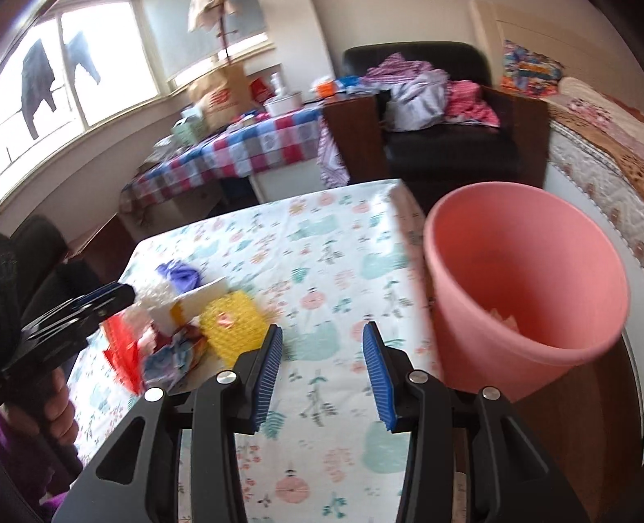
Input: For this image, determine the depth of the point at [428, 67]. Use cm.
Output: 88.6 cm, roughly.
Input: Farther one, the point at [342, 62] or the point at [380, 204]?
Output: Probably the point at [342, 62].
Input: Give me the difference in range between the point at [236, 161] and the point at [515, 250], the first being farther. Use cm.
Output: Close to 71.6 cm.
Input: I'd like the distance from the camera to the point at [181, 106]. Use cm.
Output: Roughly 146.0 cm from the viewpoint.
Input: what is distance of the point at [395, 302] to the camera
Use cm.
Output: 20.2 cm, roughly.
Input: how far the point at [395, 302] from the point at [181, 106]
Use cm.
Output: Approximately 212.0 cm.
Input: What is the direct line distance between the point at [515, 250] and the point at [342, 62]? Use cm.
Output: I'd say 145.7 cm.
